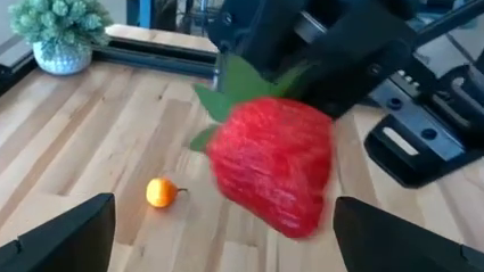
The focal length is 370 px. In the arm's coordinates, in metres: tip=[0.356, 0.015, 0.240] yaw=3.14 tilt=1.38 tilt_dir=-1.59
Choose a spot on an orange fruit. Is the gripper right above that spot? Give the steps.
Orange fruit: at (163, 190)
Where the gripper would land: (226, 218)
Gap right in the image ≈ -0.024 m
Gap up in the image ≈ 0.238 m
Image right, in the arm's axes = (cos(yaw), sin(yaw)) = (cos(3.14), sin(3.14)) = (-1.000, 0.002)
Image up, in the arm's axes = (-sin(yaw), cos(yaw)) = (-0.002, -1.000)
Move = gap right × image right + gap up × image up = -0.024 × (-1.000, 0.002) + 0.238 × (-0.002, -1.000) = (0.024, -0.238) m
Target = tip + move = (0.356, 0.015) + (0.024, -0.238) = (0.380, -0.223) m
Distance to move = √(0.024² + (-0.238)²) = 0.239 m
Lined up (within 0.02 m)? 0.239 ≥ 0.02, so no
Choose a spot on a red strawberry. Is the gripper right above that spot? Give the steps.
Red strawberry: at (270, 146)
Where the gripper would land: (226, 218)
Gap right in the image ≈ 0.004 m
Gap up in the image ≈ -0.015 m (measured in the arm's xy plane; from this camera angle, the point appears above the landing spot)
Image right, in the arm's axes = (cos(yaw), sin(yaw)) = (cos(3.14), sin(3.14)) = (-1.000, 0.002)
Image up, in the arm's axes = (-sin(yaw), cos(yaw)) = (-0.002, -1.000)
Move = gap right × image right + gap up × image up = 0.004 × (-1.000, 0.002) + (-0.015) × (-0.002, -1.000) = (-0.004, 0.015) m
Target = tip + move = (0.356, 0.015) + (-0.004, 0.015) = (0.352, 0.030) m
Distance to move = √((-0.004)² + 0.015²) = 0.016 m
Lined up (within 0.02 m)? 0.016 < 0.02, so yes
